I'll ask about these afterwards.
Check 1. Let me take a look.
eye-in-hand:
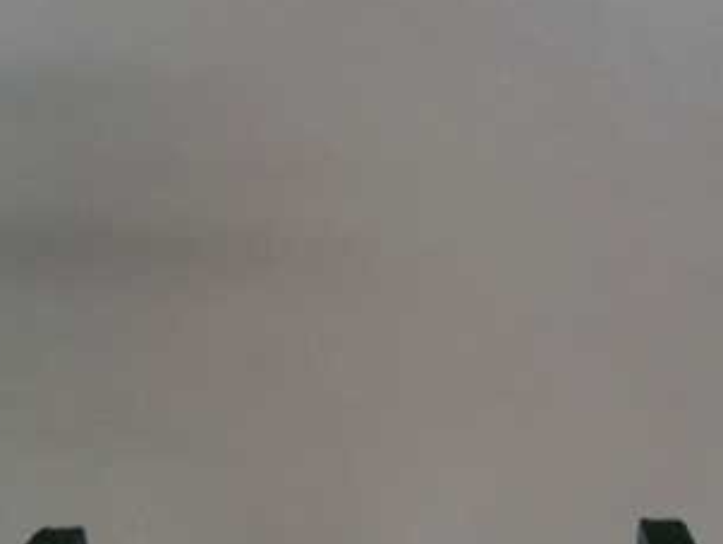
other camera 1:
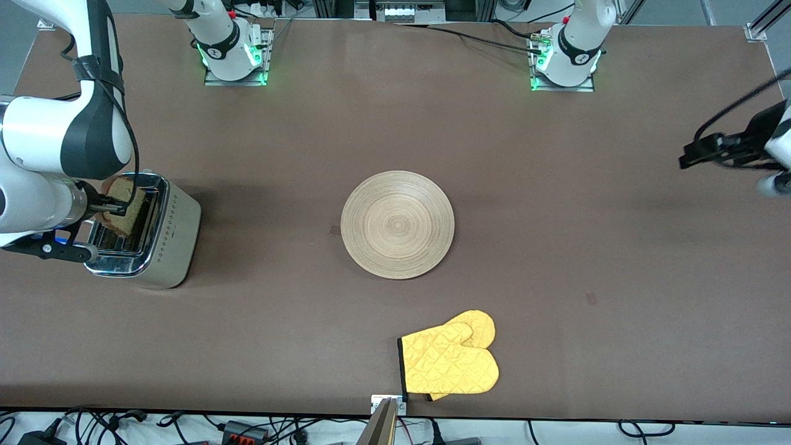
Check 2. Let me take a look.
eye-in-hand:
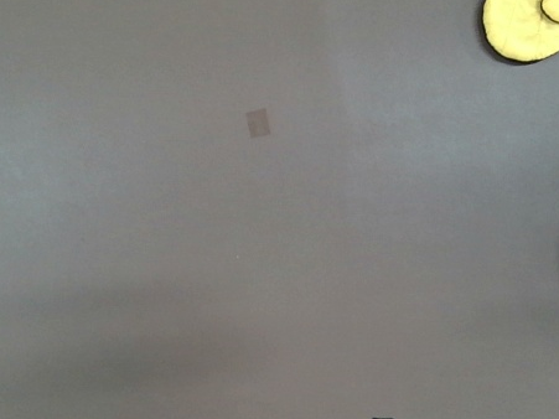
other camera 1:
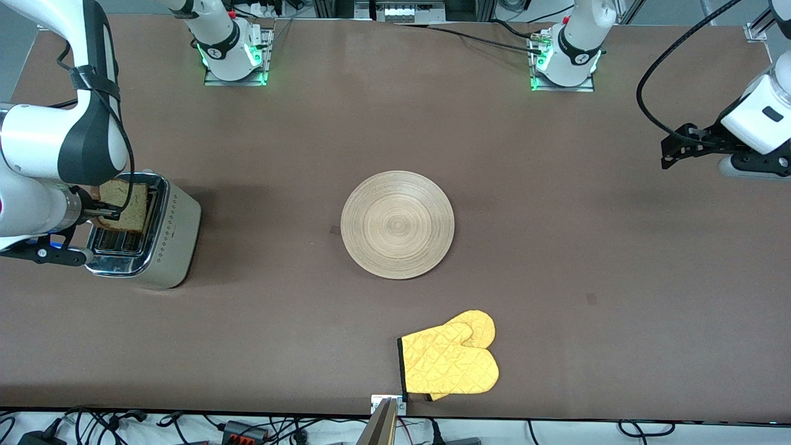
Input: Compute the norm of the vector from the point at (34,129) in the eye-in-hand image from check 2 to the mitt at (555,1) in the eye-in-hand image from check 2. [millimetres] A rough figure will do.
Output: 594 millimetres
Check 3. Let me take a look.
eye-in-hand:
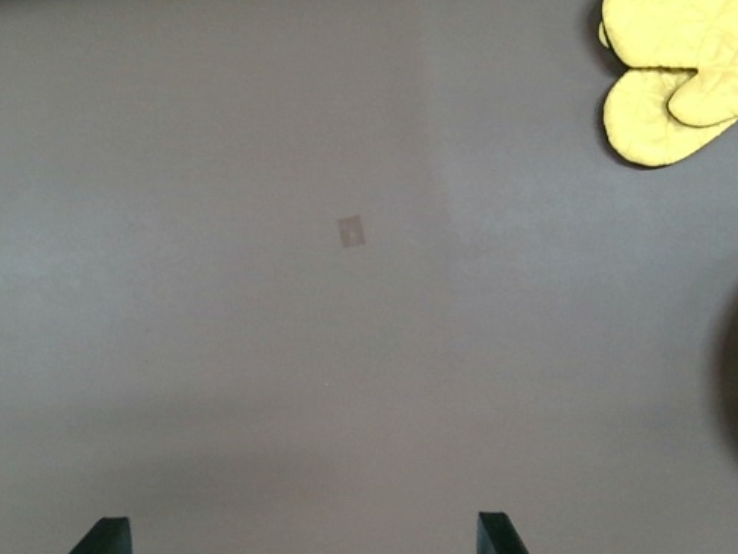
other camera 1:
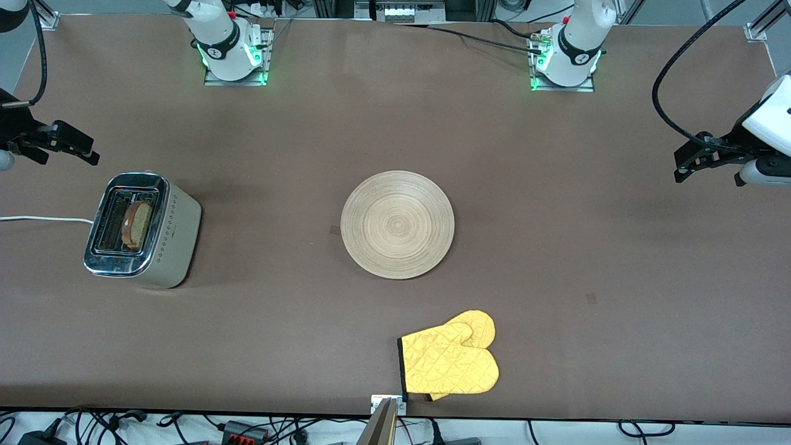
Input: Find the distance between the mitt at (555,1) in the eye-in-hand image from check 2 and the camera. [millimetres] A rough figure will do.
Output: 530 millimetres
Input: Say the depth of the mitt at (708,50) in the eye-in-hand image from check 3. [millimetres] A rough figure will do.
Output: 572 millimetres
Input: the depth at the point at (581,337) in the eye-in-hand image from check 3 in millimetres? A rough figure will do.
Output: 591 millimetres
